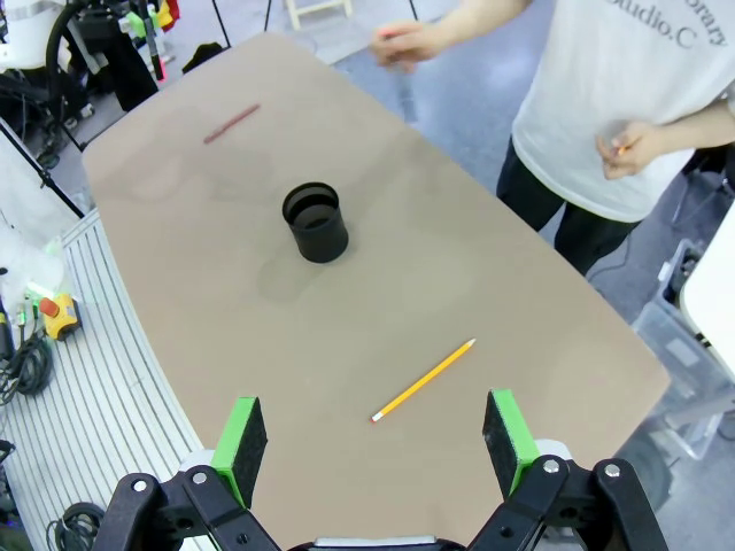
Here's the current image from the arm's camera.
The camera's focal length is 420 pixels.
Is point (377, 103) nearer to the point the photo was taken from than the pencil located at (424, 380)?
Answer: no
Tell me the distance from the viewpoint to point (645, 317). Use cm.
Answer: approx. 134.1 cm
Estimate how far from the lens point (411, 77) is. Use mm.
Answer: approx. 2152 mm
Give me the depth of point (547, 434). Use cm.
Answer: approx. 50.0 cm
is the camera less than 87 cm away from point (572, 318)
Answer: yes
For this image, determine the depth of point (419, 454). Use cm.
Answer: approx. 51.1 cm
